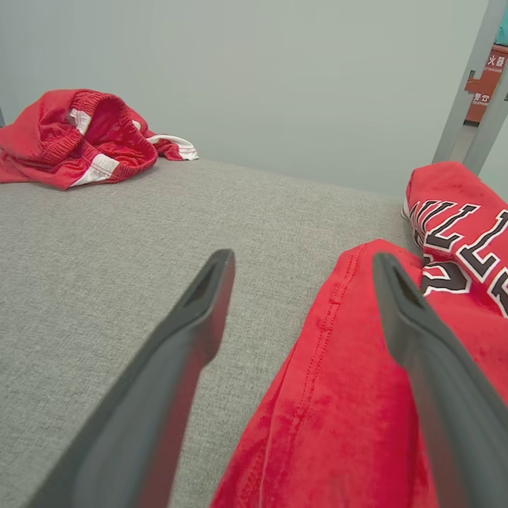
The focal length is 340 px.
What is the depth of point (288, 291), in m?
0.26
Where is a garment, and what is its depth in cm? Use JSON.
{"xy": [78, 140], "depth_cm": 35.9}
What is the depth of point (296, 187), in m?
0.42
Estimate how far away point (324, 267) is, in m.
0.28
